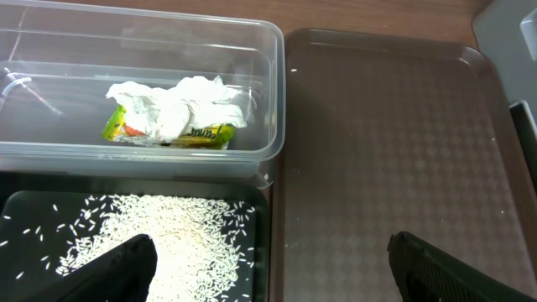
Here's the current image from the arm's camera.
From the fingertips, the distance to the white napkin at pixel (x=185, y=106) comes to 204 millimeters.
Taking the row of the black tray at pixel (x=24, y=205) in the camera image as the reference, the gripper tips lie below it.
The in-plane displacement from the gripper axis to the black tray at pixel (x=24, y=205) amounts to 241 millimeters left and 93 millimeters down.
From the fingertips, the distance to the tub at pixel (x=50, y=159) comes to 222 millimeters.
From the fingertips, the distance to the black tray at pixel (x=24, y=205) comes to 295 millimeters.
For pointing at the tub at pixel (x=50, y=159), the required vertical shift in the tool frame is down.
